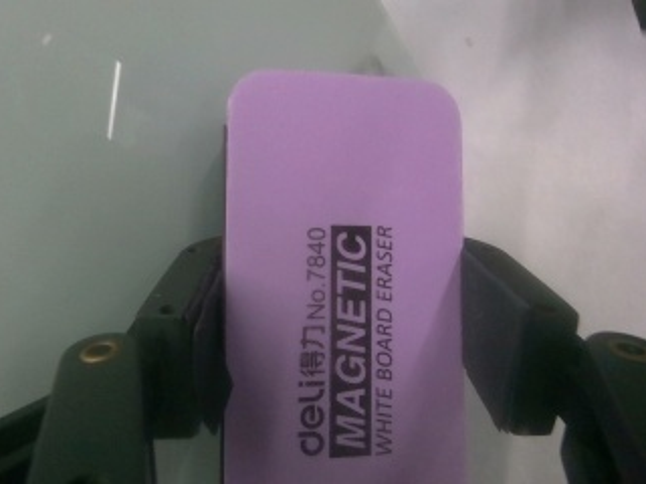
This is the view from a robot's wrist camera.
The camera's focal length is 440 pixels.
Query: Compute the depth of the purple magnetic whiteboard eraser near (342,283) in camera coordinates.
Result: Somewhere near 8 centimetres.
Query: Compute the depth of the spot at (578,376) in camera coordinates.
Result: Somewhere near 6 centimetres.
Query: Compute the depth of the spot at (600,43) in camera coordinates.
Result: Somewhere near 22 centimetres.
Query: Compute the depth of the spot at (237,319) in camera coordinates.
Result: Somewhere near 8 centimetres.
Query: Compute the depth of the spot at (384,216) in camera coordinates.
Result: Somewhere near 8 centimetres.
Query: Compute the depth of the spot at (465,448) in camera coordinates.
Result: Somewhere near 8 centimetres.
